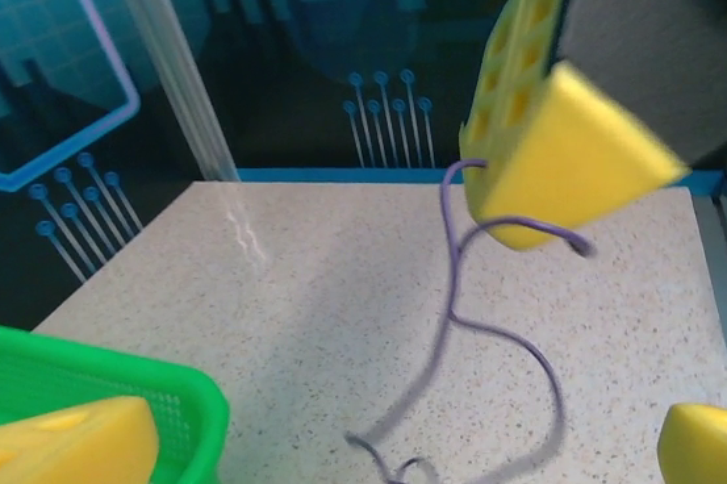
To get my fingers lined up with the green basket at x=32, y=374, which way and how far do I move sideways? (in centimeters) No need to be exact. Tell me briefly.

Probably 31 centimetres left.

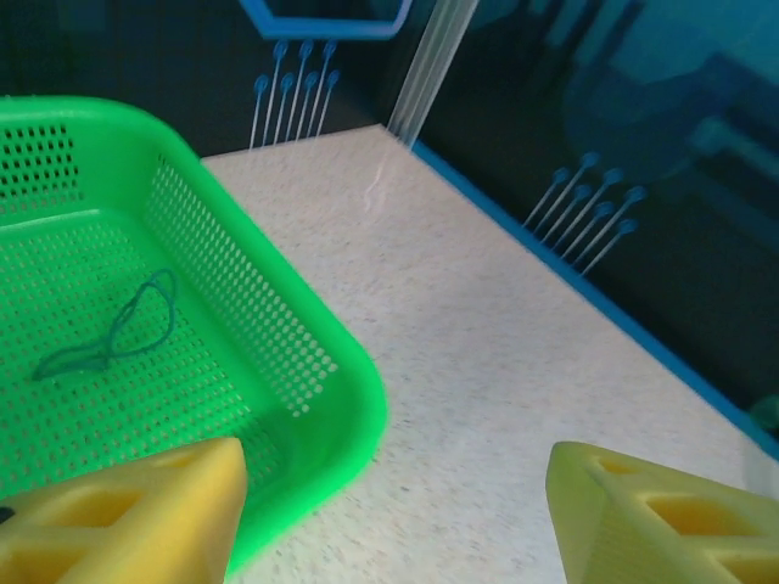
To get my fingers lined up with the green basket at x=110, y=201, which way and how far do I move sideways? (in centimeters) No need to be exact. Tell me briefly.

Probably 26 centimetres left.

